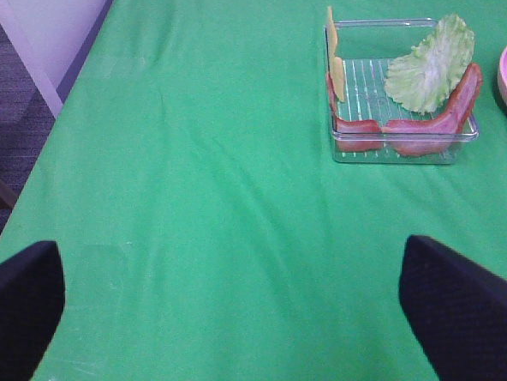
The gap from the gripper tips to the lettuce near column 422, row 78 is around 17.1 in.
